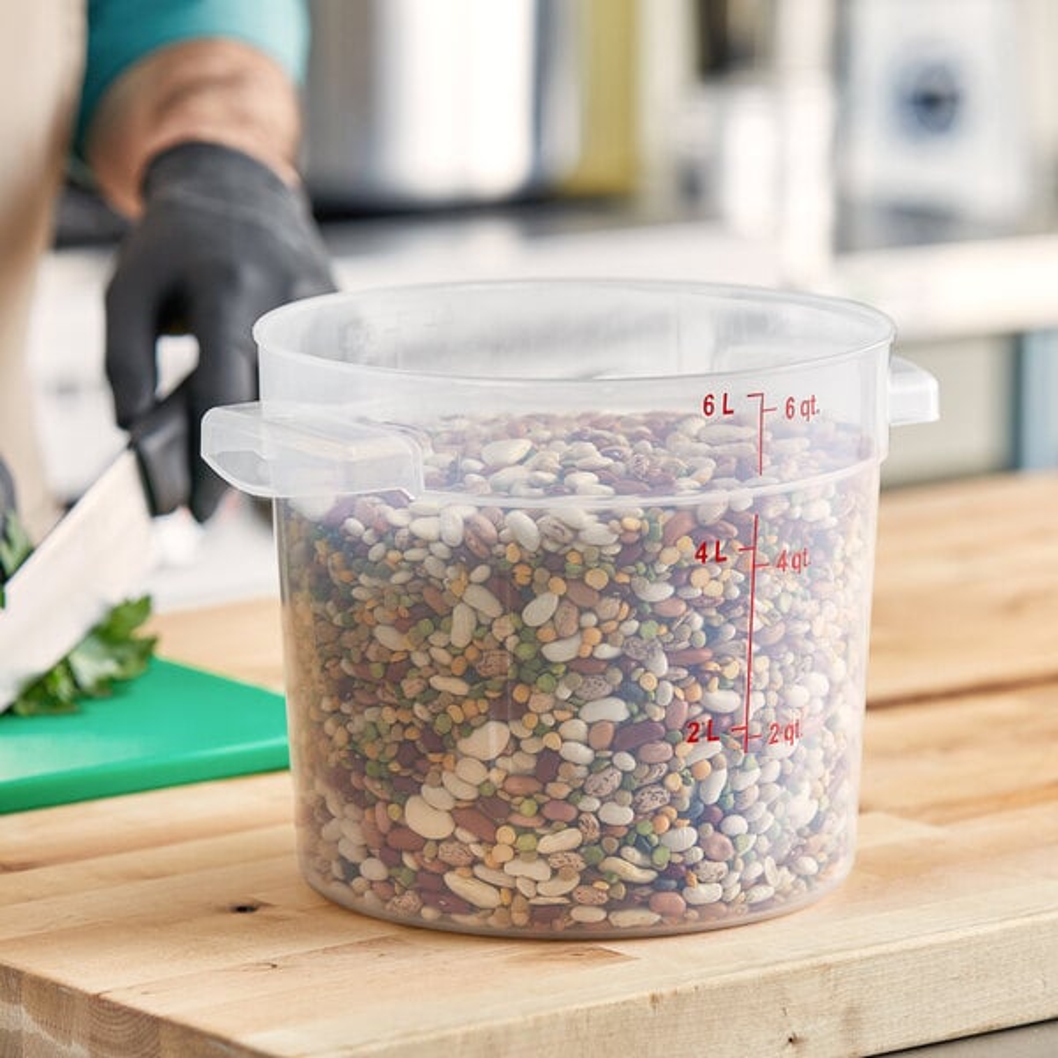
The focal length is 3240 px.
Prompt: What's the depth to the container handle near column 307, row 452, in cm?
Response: Its depth is about 109.2 cm.

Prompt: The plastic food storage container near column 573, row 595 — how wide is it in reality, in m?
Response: That'd be about 0.220 m.

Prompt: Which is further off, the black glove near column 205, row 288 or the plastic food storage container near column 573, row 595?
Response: The more distant is the black glove.

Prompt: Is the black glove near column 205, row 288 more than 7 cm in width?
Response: Yes

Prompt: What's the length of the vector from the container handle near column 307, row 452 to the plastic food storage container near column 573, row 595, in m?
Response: About 0.104 m, straight-line.

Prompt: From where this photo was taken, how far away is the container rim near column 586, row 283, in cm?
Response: The container rim near column 586, row 283 sits about 125.0 cm away.

